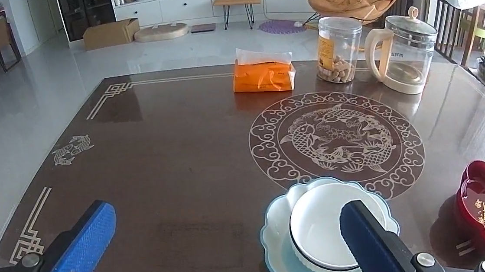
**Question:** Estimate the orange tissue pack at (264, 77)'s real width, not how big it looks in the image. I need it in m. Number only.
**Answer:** 0.097

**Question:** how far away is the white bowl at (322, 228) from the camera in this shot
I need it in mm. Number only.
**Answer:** 291

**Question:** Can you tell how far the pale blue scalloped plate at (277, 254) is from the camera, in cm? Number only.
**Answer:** 27.4

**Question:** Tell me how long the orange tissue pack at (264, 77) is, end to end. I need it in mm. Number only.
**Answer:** 149

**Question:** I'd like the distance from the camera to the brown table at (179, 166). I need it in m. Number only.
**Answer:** 0.473

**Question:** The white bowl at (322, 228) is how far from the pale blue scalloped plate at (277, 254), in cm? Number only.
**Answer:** 6.5

